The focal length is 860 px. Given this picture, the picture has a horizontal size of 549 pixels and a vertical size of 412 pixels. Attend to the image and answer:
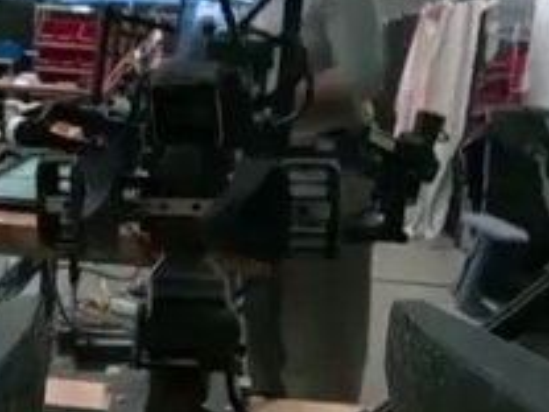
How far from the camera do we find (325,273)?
75.2 centimetres

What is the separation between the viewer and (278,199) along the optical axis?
520mm

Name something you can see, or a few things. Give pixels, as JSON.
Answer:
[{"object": "person", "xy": [323, 3]}]

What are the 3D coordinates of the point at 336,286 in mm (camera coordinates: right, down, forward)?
(51, 70, 759)

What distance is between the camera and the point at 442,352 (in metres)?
0.093

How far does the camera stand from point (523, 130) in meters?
2.806

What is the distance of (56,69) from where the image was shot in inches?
192.81

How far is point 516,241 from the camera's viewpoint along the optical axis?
2.667 metres

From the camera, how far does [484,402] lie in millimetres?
86

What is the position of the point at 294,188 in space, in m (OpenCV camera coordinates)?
(0.010, -0.011, 0.526)

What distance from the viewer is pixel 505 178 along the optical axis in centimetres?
280.9
